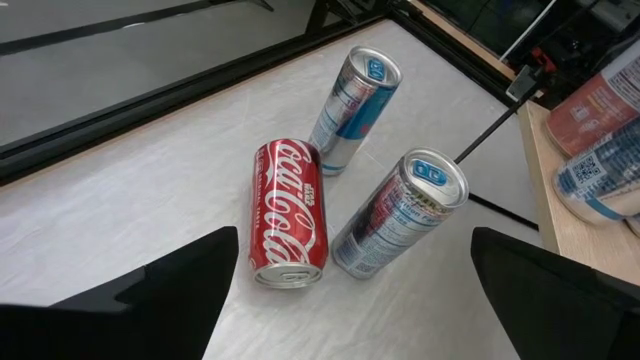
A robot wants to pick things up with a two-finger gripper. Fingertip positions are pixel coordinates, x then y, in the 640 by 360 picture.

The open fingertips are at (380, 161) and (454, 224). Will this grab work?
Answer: Yes

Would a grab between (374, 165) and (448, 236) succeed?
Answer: Yes

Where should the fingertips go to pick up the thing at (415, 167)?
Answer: [[377, 164], [448, 235]]

